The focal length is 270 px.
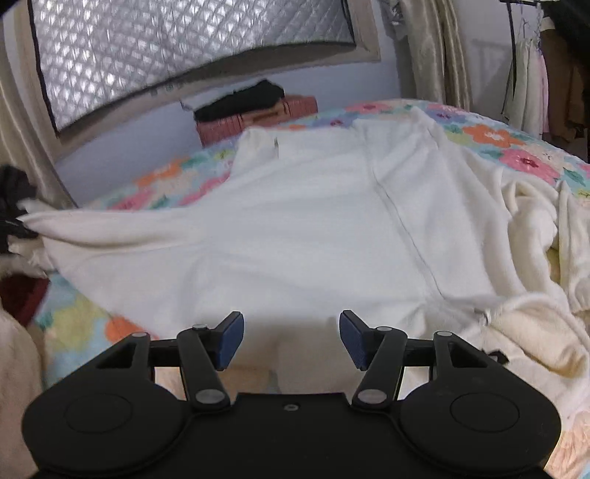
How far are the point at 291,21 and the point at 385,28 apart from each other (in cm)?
59.8

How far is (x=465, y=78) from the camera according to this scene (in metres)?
0.989

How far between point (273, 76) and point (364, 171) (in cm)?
90.2

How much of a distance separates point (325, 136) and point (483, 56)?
123.1cm

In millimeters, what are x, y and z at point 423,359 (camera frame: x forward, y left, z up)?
(84, -46, -36)

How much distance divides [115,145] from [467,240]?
1.223 metres

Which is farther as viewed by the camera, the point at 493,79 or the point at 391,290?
the point at 493,79

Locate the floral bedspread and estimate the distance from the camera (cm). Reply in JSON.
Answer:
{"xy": [516, 154], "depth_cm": 42.4}

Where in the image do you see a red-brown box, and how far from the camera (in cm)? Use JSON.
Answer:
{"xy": [258, 118], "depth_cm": 84.3}

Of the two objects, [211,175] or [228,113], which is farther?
[228,113]

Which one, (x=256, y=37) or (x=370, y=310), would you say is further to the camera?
(x=256, y=37)

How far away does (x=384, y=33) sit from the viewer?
104.3cm

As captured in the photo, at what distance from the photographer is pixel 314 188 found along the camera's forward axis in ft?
1.339

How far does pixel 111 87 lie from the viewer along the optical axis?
2.563 ft

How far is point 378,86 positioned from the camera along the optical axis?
1.217 metres

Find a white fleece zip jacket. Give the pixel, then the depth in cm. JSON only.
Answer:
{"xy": [332, 220], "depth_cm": 34.3}

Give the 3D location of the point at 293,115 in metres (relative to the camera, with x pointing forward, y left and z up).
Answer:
(0.876, -0.008, 0.490)

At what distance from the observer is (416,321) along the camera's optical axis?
21.9 cm

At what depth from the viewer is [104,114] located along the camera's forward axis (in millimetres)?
828

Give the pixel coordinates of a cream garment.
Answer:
(534, 331)

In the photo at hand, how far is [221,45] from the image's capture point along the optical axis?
0.814m

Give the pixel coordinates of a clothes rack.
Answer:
[534,73]
